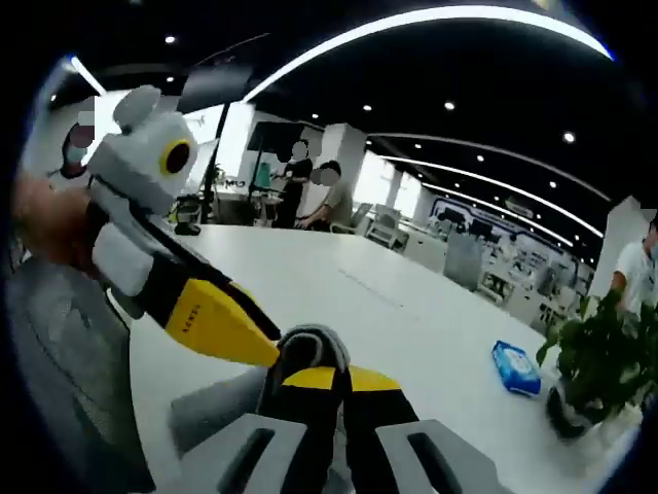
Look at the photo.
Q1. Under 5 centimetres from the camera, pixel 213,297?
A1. No

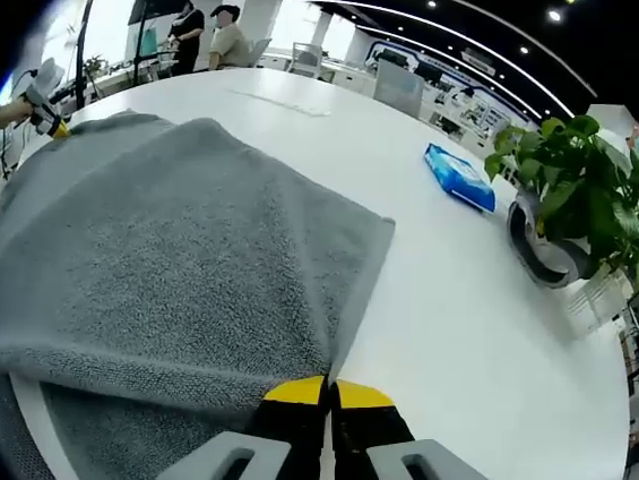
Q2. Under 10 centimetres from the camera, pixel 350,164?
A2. No

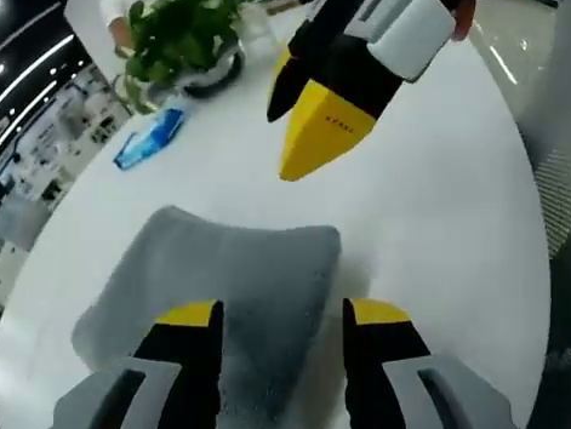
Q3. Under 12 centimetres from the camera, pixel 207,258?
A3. No

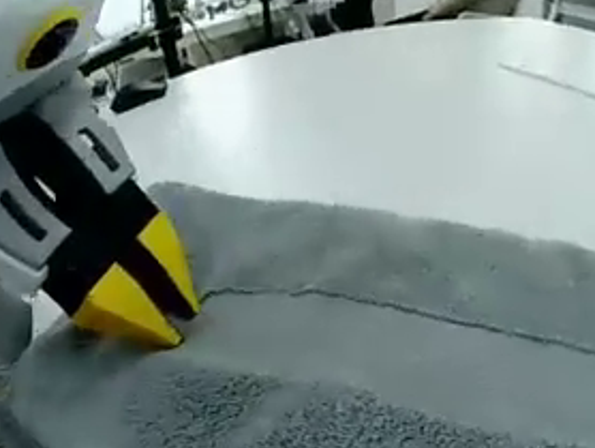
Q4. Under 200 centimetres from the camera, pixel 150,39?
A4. Yes

